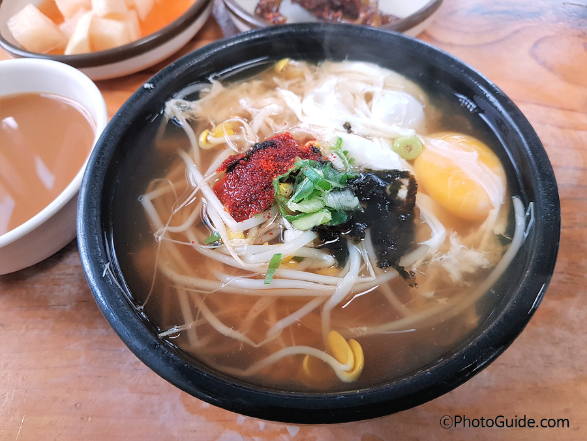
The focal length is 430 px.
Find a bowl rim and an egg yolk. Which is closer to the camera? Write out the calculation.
Bowl rim: pixel (312, 402), depth ~ 13.2 cm
Egg yolk: pixel (456, 177), depth ~ 18.8 cm
Comparison: 13.2 < 18.8
Answer: bowl rim
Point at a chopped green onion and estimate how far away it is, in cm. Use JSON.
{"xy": [310, 219], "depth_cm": 17.0}
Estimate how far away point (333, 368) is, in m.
0.156
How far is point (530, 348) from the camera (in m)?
0.175
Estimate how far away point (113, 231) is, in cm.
17.6
